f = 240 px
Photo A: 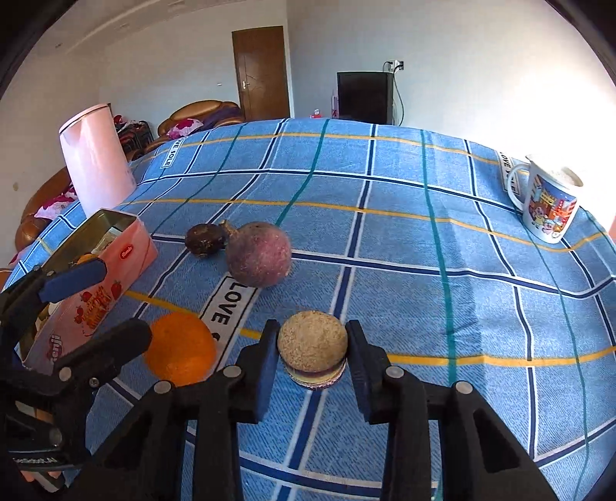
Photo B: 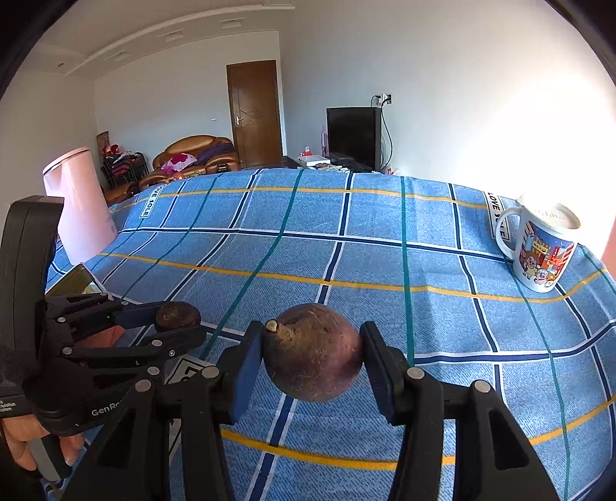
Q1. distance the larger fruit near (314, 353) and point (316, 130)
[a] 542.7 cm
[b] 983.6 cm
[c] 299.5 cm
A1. c

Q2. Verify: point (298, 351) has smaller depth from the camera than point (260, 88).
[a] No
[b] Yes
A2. b

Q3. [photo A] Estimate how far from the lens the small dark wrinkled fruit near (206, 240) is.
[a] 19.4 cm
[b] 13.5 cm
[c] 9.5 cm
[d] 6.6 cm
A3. a

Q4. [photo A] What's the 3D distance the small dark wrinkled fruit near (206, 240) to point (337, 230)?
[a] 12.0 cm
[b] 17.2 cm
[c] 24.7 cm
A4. a

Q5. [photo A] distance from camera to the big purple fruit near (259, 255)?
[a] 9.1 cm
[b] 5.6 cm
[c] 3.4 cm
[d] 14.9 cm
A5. d

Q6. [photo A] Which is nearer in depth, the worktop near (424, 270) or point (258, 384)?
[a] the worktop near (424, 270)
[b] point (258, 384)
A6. b

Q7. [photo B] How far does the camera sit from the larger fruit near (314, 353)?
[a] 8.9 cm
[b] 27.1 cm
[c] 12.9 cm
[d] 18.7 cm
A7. a

